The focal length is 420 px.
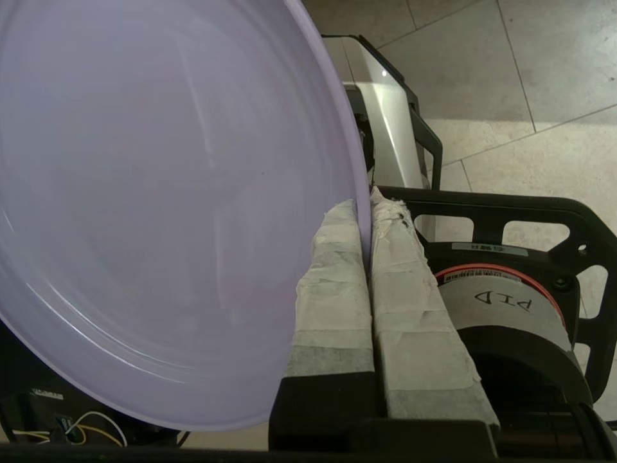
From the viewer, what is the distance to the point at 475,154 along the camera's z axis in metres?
1.012

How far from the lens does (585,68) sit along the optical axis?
873 millimetres

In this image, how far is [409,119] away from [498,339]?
72.4cm

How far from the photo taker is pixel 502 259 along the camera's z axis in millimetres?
209

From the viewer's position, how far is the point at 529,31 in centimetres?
88.5

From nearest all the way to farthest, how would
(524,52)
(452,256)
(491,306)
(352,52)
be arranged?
1. (491,306)
2. (452,256)
3. (352,52)
4. (524,52)

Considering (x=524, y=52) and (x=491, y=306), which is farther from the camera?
(x=524, y=52)

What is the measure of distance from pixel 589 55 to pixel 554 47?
2.92 inches

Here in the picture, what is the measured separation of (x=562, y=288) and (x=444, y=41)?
902 millimetres

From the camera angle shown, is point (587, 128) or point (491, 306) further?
point (587, 128)

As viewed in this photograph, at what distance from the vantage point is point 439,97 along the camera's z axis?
995 mm

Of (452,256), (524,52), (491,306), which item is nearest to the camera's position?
(491,306)

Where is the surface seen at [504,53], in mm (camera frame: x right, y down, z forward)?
(448, -406, 916)

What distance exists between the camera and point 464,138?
1008 mm

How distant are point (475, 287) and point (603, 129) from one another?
96.8cm

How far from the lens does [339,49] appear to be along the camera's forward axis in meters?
0.789

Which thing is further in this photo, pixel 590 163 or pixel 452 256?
pixel 590 163

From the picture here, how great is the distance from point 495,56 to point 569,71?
0.164 metres

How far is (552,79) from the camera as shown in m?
0.902

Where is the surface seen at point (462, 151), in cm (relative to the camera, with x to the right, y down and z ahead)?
(38.9, -20.1, 102.1)

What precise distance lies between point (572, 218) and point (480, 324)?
8.9 cm

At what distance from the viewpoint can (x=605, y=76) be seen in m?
0.867

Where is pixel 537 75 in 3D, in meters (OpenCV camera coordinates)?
(0.522, -0.355, 0.908)
